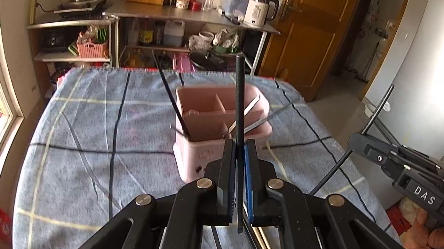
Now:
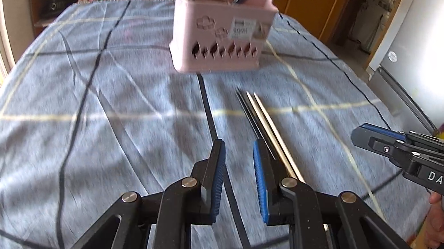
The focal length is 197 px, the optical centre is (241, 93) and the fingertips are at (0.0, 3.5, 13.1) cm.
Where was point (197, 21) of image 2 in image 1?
[199, 155]
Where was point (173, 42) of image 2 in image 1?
[177, 148]
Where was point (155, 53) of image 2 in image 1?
[162, 161]
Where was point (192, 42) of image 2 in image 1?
[195, 166]
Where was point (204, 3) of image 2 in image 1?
[203, 145]
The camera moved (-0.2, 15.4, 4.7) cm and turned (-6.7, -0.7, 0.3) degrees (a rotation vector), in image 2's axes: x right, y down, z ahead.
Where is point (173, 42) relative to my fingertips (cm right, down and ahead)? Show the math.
Match in image 1: (177, 148)
Lens distortion: too large to triangulate
Depth by eye ≈ 31.0 cm
Right of the camera ≈ -11.3 cm
Down from the camera ≈ -8.7 cm
From the fingertips = (right, down, depth) - fingertips = (-11.3, -8.7, 31.0) - (0.0, 3.5, 13.1) = (-11.3, -12.2, 17.9) cm
Between the fingers? no
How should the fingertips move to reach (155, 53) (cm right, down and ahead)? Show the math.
Match in image 1: (162, 161)
Lens distortion: too large to triangulate
Depth by eye ≈ 30.0 cm
Right of the camera ≈ -14.1 cm
Down from the camera ≈ -6.7 cm
From the fingertips = (right, down, depth) - fingertips = (-14.1, -6.7, 30.0) - (0.0, 3.5, 13.1) = (-14.1, -10.2, 16.9) cm
Between the fingers? no
